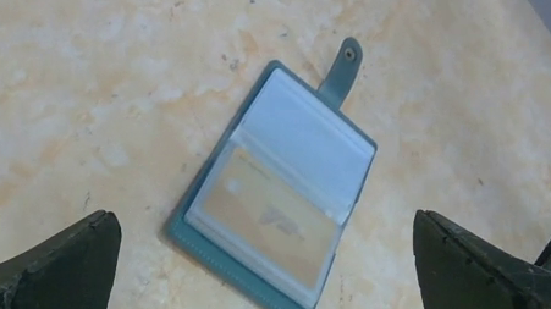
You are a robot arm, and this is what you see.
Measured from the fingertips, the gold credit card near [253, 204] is 7 in away.
